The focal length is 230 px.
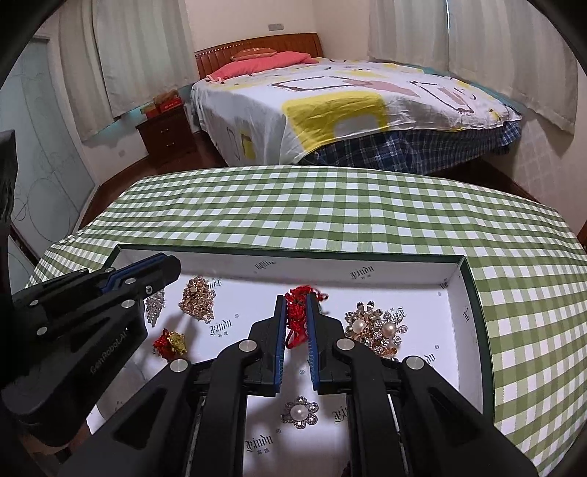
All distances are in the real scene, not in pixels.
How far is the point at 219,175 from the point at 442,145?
606 mm

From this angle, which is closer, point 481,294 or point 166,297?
point 481,294

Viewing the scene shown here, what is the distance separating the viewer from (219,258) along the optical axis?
0.173 metres

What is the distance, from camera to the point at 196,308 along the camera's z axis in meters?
0.170

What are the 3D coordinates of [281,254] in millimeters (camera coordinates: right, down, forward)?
(-10, 6, 160)

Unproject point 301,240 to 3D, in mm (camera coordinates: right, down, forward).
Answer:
(4, -5, 217)

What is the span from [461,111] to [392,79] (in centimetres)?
26.1

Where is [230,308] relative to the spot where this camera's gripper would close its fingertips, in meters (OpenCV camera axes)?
(-0.054, 0.013, 0.039)

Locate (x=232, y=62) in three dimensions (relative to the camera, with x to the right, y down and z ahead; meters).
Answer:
(-0.570, -1.620, 1.441)

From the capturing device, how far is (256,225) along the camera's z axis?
0.246m

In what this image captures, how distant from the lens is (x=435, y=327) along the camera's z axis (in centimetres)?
13.3

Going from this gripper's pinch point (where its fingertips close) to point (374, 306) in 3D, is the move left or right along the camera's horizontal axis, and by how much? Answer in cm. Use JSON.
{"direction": "right", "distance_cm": 5.5}

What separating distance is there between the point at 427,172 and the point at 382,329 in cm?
57.9

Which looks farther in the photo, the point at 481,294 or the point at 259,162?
the point at 259,162

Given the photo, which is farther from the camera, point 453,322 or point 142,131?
point 142,131

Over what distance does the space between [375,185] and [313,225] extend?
0.116m

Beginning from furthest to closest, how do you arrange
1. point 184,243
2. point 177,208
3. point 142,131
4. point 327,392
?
1. point 142,131
2. point 177,208
3. point 184,243
4. point 327,392

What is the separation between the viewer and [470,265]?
167 mm

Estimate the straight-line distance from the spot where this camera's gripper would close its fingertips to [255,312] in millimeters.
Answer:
49

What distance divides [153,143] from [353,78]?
1.805 meters

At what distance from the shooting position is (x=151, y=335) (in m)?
0.155

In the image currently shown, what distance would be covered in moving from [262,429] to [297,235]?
0.575 ft

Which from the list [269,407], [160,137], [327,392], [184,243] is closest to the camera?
[327,392]

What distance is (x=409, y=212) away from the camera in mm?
239

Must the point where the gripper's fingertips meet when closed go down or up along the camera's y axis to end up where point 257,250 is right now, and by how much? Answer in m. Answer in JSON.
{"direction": "up", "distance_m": 0.033}

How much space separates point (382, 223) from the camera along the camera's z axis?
22.6 centimetres

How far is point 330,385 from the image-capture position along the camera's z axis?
66 mm
